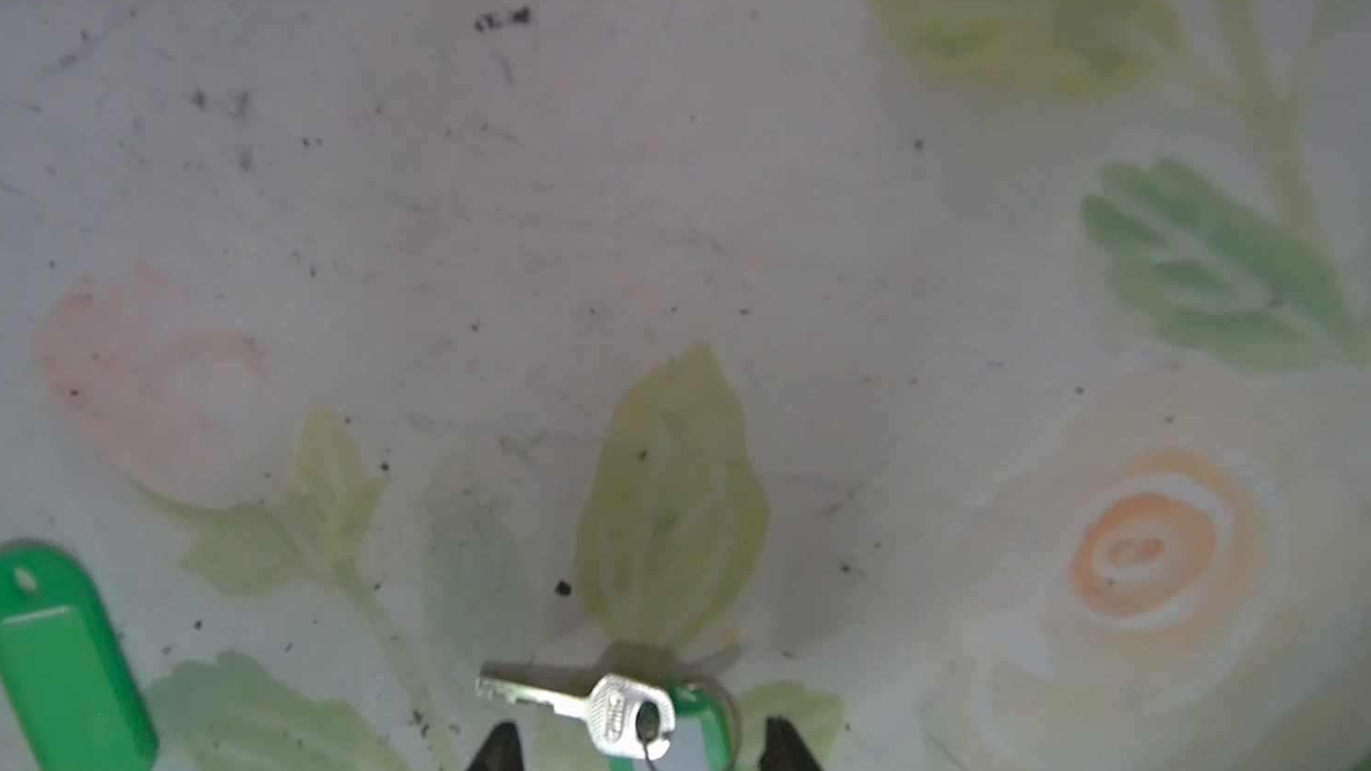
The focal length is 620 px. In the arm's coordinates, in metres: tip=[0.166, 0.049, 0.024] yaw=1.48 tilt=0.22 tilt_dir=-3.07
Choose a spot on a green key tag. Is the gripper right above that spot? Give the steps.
Green key tag: pixel (36, 605)
Spot straight below the gripper: (649, 678)
Gap right in the picture ≈ -0.108 m
Gap up in the picture ≈ 0.011 m
Picture right, in the arm's axes = (cos(yaw), sin(yaw)) = (cos(1.48), sin(1.48)) = (0.091, 0.996)
Picture up, in the arm's axes = (-sin(yaw), cos(yaw)) = (-0.996, 0.091)
Move = gap right × picture right + gap up × picture up = -0.108 × (0.091, 0.996) + 0.011 × (-0.996, 0.091) = (-0.021, -0.107) m
Goal = tip + move = (0.166, 0.049) + (-0.021, -0.107) = (0.145, -0.058) m
Length of the move = √((-0.021)² + (-0.107)²) = 0.109 m
Lined up (within 0.02 m)? 0.109 ≥ 0.02, so no
